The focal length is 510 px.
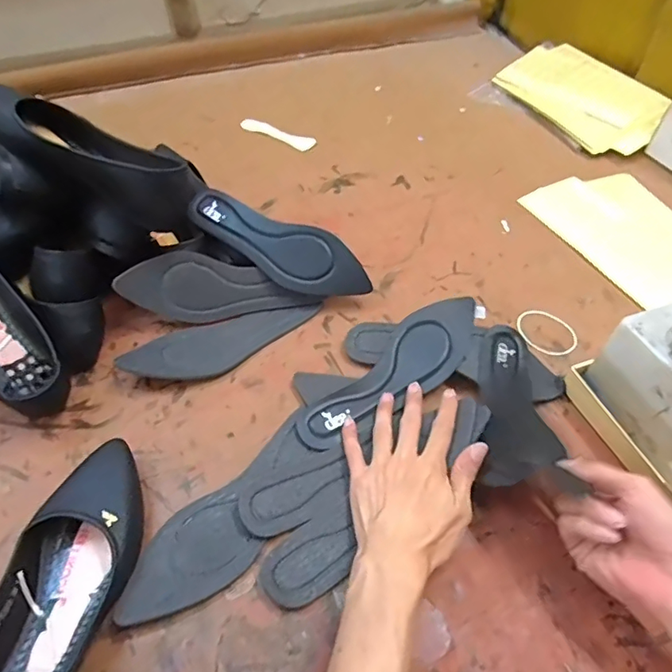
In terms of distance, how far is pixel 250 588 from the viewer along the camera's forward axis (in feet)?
1.400

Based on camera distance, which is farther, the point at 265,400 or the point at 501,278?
the point at 501,278

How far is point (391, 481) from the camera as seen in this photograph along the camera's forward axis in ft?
1.469

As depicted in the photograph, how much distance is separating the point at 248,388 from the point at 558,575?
34.3 cm

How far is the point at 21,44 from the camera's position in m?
0.924

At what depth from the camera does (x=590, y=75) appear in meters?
1.003

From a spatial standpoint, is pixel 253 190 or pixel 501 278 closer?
pixel 501 278

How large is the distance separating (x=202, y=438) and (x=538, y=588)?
1.104ft

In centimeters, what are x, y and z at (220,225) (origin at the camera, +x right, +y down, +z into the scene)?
(-14.1, -13.5, 62.6)

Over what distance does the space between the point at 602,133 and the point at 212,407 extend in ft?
2.720

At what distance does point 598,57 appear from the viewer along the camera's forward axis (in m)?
1.032

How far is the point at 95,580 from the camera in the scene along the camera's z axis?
1.392ft

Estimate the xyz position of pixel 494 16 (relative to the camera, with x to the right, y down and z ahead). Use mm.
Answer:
(382, -770, 1234)

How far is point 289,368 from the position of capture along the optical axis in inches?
22.59

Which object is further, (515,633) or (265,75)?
(265,75)

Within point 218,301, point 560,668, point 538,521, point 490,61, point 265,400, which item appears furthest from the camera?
point 490,61

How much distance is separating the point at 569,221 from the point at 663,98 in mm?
332

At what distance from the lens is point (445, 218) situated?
0.768 metres

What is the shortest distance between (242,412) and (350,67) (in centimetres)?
86.2

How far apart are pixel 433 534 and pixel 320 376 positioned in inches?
8.28

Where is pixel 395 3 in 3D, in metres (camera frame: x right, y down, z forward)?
(0.134, -0.752, 1.159)

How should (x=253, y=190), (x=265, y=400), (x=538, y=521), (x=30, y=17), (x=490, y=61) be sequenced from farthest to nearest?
(x=490, y=61) → (x=30, y=17) → (x=253, y=190) → (x=265, y=400) → (x=538, y=521)

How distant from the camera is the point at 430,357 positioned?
0.564 m
